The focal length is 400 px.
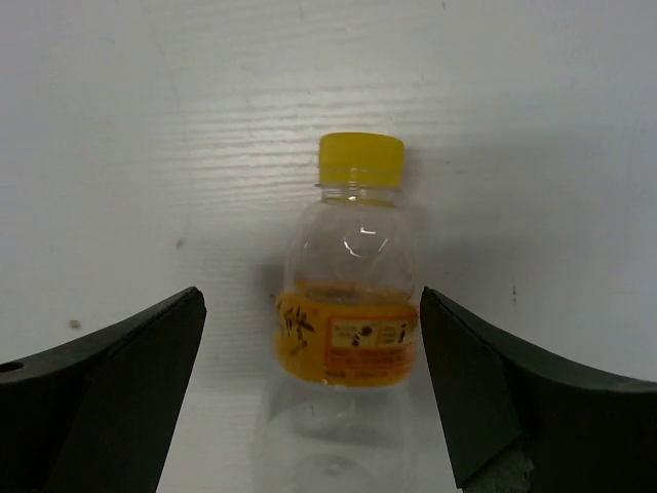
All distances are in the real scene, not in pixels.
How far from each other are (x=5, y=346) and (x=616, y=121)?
0.31 metres

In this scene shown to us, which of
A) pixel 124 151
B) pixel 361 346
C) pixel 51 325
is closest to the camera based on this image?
pixel 361 346

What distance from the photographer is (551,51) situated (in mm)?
157

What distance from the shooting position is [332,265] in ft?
0.46

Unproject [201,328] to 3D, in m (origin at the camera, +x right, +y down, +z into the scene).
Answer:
(-0.046, 0.027, 0.145)

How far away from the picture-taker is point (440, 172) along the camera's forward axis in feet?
0.56

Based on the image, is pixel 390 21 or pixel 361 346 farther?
pixel 390 21

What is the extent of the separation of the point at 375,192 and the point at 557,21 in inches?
4.01

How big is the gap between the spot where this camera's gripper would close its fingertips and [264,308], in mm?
50

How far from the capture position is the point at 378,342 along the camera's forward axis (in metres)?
0.13

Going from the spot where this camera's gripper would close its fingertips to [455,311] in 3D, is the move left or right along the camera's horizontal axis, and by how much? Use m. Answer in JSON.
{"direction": "right", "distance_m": 0.043}

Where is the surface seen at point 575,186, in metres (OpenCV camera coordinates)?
(0.103, -0.028, 0.167)

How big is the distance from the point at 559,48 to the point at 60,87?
0.21 meters

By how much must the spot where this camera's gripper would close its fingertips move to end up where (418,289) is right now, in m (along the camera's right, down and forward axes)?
(0.047, 0.000, 0.033)

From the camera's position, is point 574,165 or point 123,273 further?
point 123,273

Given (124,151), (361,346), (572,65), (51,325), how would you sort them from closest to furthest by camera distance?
(361,346)
(572,65)
(124,151)
(51,325)

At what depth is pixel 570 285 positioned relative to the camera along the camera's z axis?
0.18m

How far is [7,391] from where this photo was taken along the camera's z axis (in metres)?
0.06

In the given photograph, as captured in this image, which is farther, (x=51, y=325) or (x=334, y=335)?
(x=51, y=325)

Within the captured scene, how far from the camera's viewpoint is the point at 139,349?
97mm

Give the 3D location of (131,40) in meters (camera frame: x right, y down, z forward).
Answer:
(-0.085, -0.091, 0.171)

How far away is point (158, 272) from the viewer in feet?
0.63

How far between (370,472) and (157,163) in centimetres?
18.4

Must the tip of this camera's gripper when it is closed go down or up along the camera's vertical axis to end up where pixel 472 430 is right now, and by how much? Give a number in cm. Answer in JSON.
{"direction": "down", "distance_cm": 2.6}

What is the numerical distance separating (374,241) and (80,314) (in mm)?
158

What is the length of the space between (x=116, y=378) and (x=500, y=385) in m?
0.08

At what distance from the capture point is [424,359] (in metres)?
0.19
